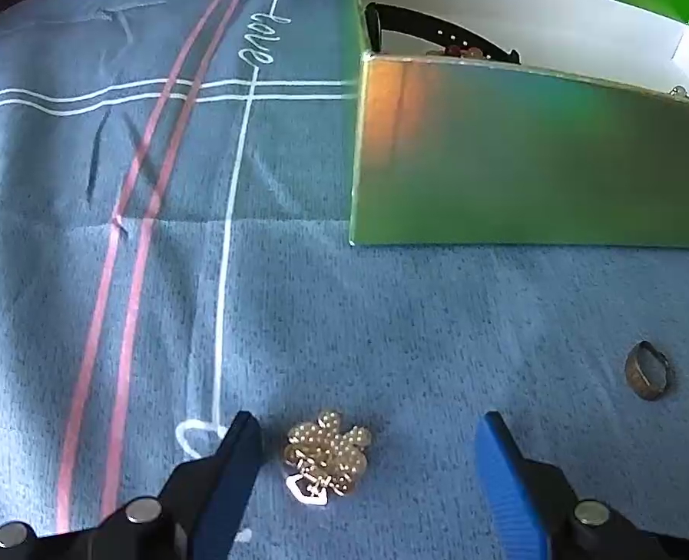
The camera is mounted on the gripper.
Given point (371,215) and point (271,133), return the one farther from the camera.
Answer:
point (271,133)
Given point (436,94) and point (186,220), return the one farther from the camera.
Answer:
point (186,220)
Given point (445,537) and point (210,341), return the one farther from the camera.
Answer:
point (210,341)
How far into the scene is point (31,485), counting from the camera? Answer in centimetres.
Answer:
11
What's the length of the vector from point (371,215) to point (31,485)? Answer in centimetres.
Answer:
14
